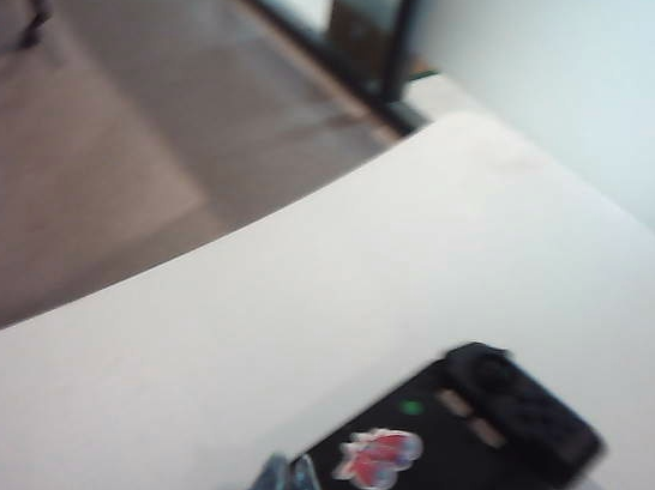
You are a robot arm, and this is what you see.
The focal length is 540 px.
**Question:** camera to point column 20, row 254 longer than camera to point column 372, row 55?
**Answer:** No.

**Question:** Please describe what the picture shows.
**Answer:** The picture shows a slightly blurred view of a white table with a black device bearing a red and blue sticker near the bottom edge, and a brownish-grey floor beyond.

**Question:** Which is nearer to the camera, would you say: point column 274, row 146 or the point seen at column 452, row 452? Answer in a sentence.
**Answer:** Of point column 274, row 146 and the point seen at column 452, row 452, the one in front from the camera's view is the point seen at column 452, row 452.

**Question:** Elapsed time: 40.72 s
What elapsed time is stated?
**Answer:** 40.72 s

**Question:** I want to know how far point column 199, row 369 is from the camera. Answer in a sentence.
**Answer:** Looking through the camera, point column 199, row 369 is about 0.4 m away.

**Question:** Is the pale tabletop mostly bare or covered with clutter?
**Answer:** The tabletop is mostly bare.

